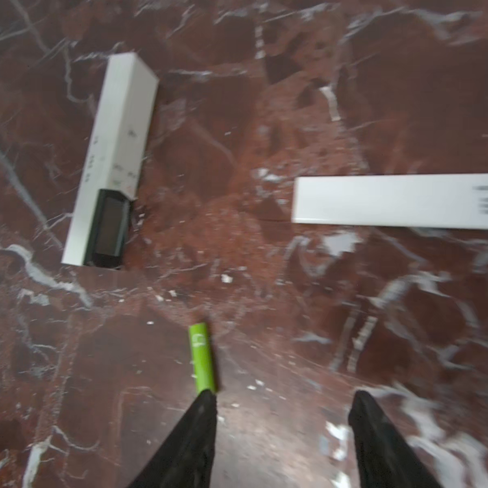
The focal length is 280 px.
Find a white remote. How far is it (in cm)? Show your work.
Pixel: (111, 169)
Edge pixels: (90, 266), (138, 56)
Size in the image = sqrt((138 - 90)^2 + (266 - 56)^2) = 215 px
Actual size: about 15.3 cm
Distance from the camera = focal length * actual size / size in the image = 280 * 15.3 / 215 = 19.9 cm
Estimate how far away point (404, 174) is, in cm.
16.6
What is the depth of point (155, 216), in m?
0.212
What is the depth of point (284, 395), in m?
0.163
